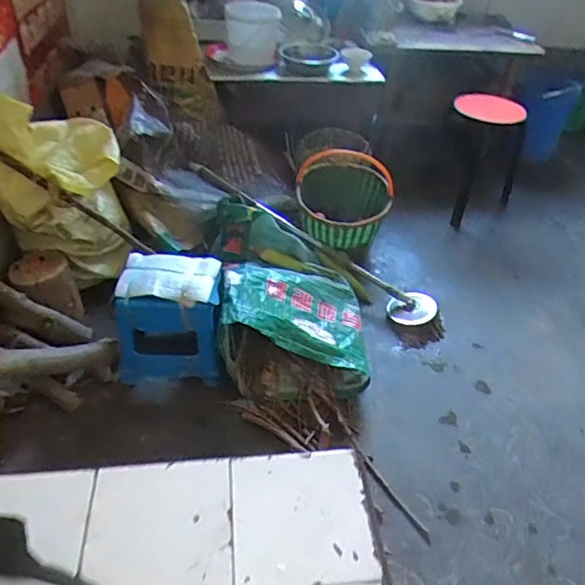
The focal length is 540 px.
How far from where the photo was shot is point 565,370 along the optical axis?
1.74m

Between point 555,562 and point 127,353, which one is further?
point 127,353

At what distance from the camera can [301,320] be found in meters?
1.66

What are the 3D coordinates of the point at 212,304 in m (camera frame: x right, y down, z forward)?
(-0.217, 0.033, 1.461)

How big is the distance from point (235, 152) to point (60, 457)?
1374 mm

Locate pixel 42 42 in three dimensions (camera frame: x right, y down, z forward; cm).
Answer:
(-100.9, -100.6, 216.2)

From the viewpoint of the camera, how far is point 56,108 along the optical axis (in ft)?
7.30

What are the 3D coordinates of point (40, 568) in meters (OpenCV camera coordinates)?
(-0.248, 0.272, 0.529)

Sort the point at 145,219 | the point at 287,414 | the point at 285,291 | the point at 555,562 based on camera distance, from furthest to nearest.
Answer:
the point at 145,219 > the point at 285,291 > the point at 287,414 > the point at 555,562

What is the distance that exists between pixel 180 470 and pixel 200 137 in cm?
180.6

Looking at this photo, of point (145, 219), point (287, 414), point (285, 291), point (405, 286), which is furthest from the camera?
point (405, 286)

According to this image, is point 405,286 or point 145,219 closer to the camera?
point 145,219

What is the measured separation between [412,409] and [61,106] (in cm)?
186.3

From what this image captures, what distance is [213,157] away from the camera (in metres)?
2.22

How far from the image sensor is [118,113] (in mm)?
2032

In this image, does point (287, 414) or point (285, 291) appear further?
point (285, 291)

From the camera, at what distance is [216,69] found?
8.022 ft

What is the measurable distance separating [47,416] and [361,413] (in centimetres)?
90.2

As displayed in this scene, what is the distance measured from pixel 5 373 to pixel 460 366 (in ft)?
4.39

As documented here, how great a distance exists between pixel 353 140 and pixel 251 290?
141.6 centimetres

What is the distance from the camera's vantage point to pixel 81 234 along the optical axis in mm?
1710

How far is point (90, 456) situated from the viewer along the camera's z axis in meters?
1.54

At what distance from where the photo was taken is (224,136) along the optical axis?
2256 millimetres
